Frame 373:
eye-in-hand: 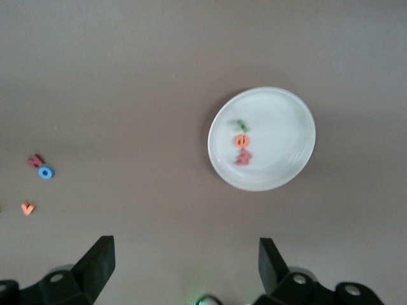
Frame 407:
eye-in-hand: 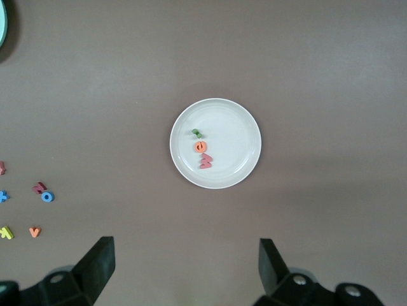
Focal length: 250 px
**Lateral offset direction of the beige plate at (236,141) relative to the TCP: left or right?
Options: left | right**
right

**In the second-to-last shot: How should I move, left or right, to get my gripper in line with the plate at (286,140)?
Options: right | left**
right

